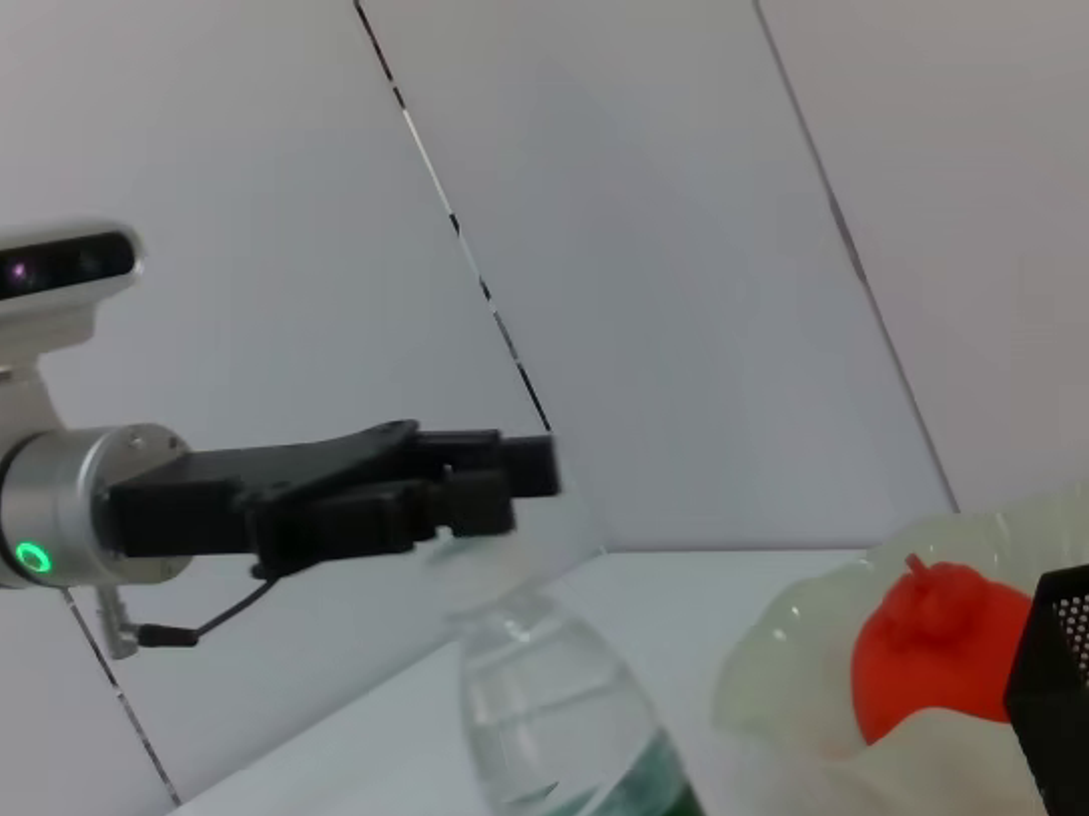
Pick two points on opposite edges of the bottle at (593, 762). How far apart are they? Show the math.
Real size ~ 5.8 cm
Opposite edges: (491, 810), (664, 729)
Size in pixels = sqrt((664 - 491)**2 + (810 - 729)**2) = 191 px
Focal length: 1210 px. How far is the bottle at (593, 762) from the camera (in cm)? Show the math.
Distance from the camera = focal length * real size / size in pixels = 1210 * 5.8 / 191 = 36.7 cm
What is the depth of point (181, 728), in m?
0.90
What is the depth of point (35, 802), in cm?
86.1
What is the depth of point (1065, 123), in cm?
53.5
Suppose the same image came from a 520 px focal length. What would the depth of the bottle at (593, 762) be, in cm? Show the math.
Distance from the camera = focal length * real size / size in pixels = 520 * 5.8 / 191 = 15.8 cm
